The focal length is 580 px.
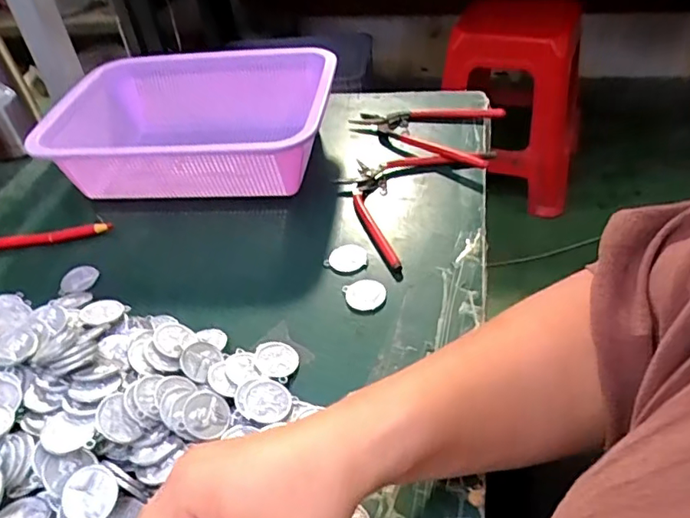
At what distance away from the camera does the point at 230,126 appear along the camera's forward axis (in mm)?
630

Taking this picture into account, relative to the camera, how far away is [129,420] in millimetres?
332

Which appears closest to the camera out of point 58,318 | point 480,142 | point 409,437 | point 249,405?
point 409,437

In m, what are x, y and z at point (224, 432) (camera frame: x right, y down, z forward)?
(-0.072, 0.103, 0.343)

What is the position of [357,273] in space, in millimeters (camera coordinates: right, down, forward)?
(10, 12, 447)

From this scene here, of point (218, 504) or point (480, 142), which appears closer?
point (218, 504)

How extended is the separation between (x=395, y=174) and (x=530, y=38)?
40.46 inches

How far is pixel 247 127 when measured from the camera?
628mm

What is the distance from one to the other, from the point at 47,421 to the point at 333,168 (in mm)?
334

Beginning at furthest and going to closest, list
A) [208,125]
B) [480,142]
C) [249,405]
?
[208,125], [480,142], [249,405]

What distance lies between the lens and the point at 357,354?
393 mm

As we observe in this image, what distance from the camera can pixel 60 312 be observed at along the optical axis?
1.316 ft

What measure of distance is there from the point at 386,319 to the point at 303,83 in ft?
0.992

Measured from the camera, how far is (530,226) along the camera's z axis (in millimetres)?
1562

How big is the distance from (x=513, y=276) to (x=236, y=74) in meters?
0.947

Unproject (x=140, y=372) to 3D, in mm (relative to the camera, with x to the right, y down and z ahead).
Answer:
(-128, 71, 359)

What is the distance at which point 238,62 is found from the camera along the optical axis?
59.3cm

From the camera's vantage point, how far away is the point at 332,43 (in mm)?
2051

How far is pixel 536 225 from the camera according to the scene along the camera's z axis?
1.562 metres

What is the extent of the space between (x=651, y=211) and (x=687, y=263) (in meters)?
0.058

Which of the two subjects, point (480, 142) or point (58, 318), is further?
point (480, 142)

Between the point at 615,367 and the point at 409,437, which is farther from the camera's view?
the point at 615,367

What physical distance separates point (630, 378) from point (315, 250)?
26.1cm
